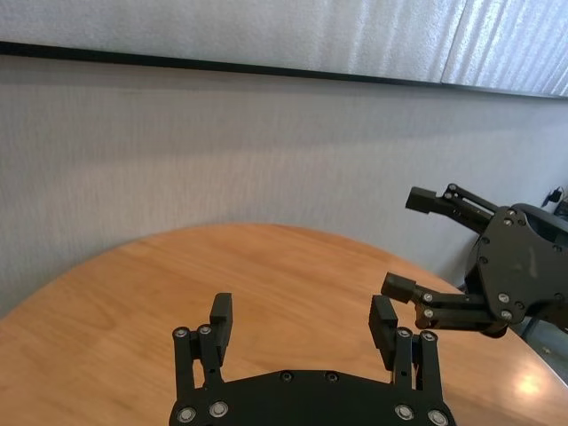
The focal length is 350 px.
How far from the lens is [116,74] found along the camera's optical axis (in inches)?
15.55

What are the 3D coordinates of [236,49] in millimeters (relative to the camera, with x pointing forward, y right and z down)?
(447, -56, -216)

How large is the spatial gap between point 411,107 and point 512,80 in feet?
1.524

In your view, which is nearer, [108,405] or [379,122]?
[108,405]

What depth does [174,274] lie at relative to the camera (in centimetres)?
44.5

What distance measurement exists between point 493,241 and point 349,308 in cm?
23.8

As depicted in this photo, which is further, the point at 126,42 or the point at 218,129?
the point at 218,129

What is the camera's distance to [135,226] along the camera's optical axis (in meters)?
0.497

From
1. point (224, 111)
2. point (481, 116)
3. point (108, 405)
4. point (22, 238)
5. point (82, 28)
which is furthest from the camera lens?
point (481, 116)

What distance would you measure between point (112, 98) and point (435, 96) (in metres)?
0.730

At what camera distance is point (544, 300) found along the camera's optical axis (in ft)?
0.657

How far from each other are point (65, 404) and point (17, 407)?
34 millimetres

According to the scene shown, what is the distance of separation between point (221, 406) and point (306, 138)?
1.865 feet

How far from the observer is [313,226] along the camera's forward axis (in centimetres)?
76.4

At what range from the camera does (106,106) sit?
404 millimetres

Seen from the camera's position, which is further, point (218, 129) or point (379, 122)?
point (379, 122)

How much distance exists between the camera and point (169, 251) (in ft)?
1.604

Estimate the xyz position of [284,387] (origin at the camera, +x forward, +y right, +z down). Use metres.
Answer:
(0.110, 0.001, 0.054)

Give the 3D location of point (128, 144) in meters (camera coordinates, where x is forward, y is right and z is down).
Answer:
(0.439, -0.192, -0.092)

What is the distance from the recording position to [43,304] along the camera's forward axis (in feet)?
1.210

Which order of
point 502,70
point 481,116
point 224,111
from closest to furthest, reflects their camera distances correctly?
1. point 224,111
2. point 502,70
3. point 481,116

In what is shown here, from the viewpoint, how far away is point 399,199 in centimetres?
95.8

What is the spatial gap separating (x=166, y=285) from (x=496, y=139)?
1245mm
